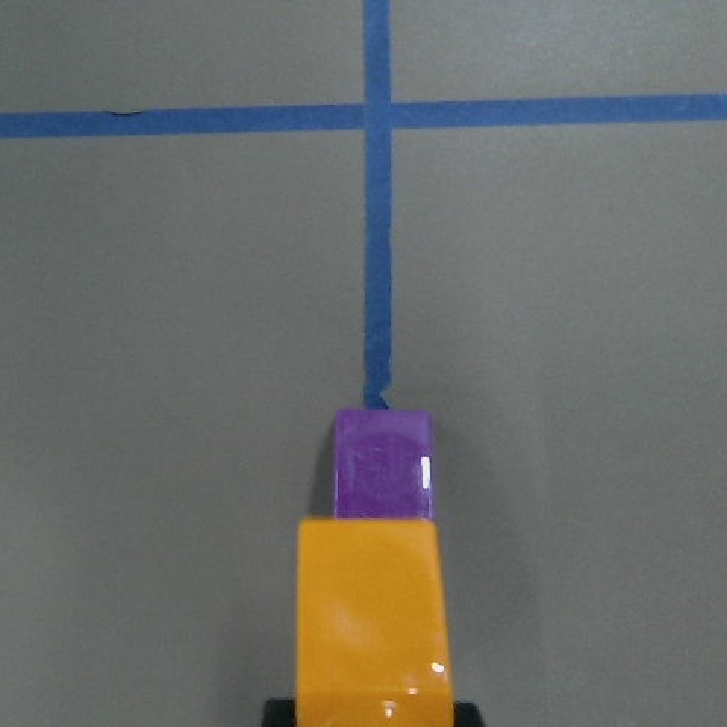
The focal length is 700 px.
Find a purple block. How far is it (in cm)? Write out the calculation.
Pixel: (383, 447)
Edge pixels: (335, 464), (430, 464)
Apparent size = 430 - 335 = 95 px
Actual size: about 2.9 cm
Distance from the camera = focal length * actual size / apparent size = 700 * 2.9 / 95 = 21.4 cm
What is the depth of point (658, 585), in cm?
23.8
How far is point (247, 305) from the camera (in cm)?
25.7
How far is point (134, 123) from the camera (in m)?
0.266
